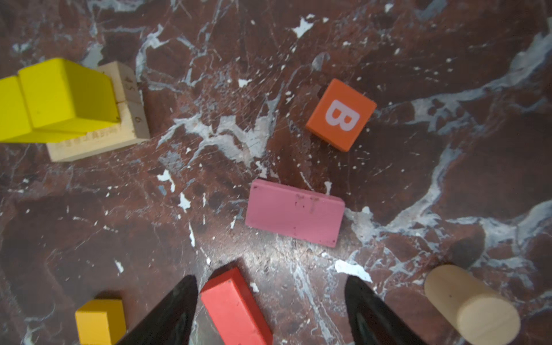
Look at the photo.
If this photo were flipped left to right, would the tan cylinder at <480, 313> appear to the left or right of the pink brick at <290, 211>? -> left
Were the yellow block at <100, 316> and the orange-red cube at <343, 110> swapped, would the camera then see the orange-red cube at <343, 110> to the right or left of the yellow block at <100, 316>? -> left
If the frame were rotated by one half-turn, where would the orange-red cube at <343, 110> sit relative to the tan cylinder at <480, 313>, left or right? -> right
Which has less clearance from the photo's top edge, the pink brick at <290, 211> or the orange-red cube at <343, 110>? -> the orange-red cube
